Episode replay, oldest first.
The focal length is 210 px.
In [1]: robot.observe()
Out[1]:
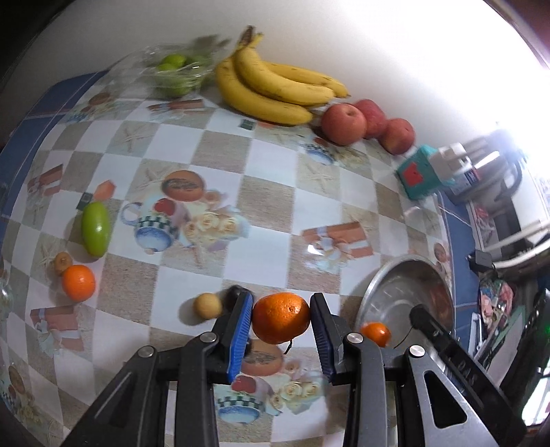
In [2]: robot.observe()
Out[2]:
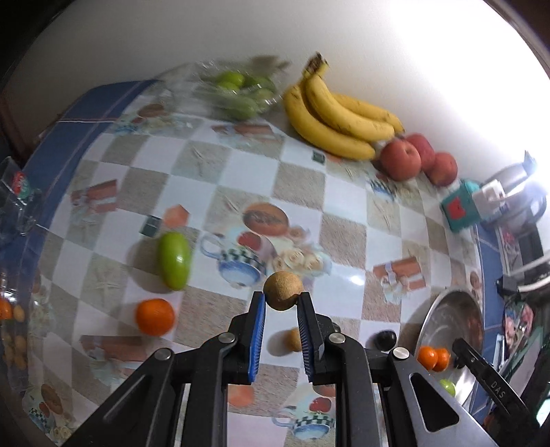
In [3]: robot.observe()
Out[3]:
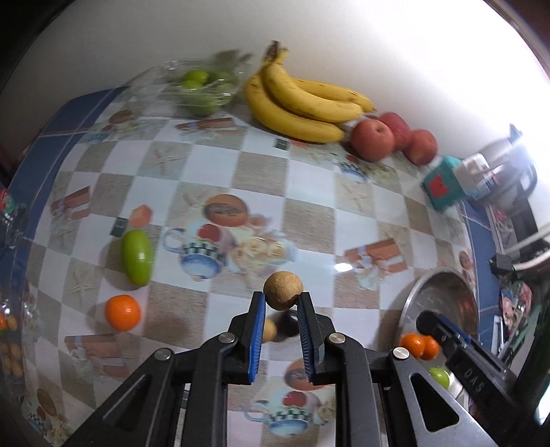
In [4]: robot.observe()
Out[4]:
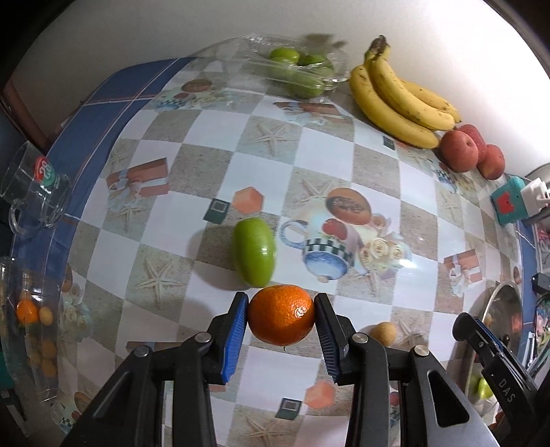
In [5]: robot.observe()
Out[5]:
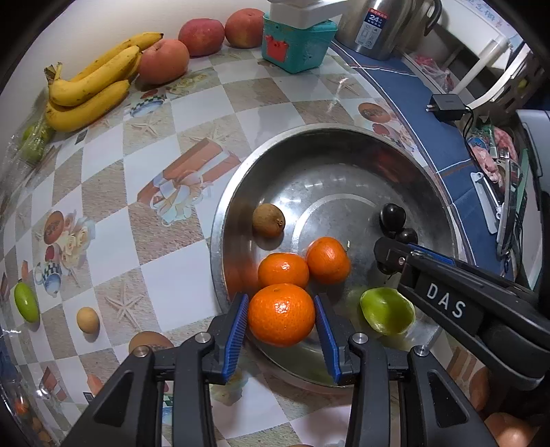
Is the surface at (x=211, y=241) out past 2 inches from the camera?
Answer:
yes
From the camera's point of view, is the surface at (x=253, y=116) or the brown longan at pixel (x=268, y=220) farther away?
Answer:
the surface at (x=253, y=116)
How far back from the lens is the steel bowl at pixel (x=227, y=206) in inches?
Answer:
5.5 inches
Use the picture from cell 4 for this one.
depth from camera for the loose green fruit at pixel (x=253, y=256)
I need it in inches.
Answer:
6.1 inches
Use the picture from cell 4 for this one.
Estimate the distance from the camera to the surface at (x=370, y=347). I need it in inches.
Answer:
2.6 inches
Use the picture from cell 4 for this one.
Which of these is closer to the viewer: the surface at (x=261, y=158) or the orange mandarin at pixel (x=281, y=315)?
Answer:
the orange mandarin at pixel (x=281, y=315)
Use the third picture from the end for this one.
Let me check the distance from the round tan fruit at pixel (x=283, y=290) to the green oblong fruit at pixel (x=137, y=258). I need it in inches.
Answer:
5.5 inches
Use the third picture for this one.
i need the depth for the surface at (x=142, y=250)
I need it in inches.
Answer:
6.6 inches
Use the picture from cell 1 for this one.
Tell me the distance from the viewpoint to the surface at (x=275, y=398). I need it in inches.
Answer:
6.8 inches
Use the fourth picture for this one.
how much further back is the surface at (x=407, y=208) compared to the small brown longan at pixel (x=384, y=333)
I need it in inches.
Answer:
2.2 inches
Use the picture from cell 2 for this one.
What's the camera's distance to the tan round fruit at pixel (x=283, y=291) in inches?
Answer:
4.7 inches
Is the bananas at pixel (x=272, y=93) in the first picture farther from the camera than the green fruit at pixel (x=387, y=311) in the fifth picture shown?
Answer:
yes
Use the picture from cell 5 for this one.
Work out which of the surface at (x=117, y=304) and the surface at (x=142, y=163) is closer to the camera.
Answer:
the surface at (x=117, y=304)
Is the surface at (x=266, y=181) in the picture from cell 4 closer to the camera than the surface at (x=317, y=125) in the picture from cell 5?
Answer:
no
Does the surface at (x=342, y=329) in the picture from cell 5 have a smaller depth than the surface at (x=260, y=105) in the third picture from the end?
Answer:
yes
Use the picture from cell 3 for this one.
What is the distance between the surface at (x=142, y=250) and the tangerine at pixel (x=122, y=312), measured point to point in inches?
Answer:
2.4 inches
